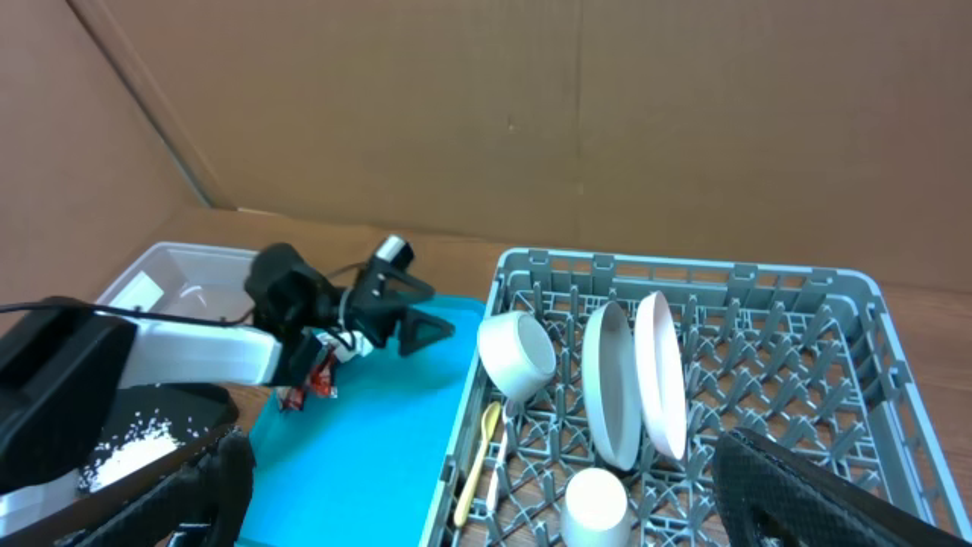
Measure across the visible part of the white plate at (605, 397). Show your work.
True span ≈ 16.7 cm
Edge pixels: (601, 308), (619, 467)
Span in the image = √((619 - 601)² + (467 - 308)²) = 160 px
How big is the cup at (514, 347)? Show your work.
True span ≈ 10.3 cm
Edge pixels: (498, 315), (536, 391)
Span in the image = √((536 - 498)² + (391 - 315)²) = 85 px
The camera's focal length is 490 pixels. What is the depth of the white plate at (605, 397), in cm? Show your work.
Distance from the camera = focal length · true span / span in the image = 490 · 16.7 / 160 = 51.1 cm
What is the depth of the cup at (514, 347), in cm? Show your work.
Distance from the camera = focal length · true span / span in the image = 490 · 10.3 / 85 = 59.4 cm
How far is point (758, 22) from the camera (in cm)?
53.1
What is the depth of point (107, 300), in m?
0.81
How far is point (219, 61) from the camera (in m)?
0.82
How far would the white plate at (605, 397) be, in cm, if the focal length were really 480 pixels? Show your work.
Distance from the camera = focal length · true span / span in the image = 480 · 16.7 / 160 = 50.1 cm
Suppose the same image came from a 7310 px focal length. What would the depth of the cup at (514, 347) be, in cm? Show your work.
Distance from the camera = focal length · true span / span in the image = 7310 · 10.3 / 85 = 885.8 cm
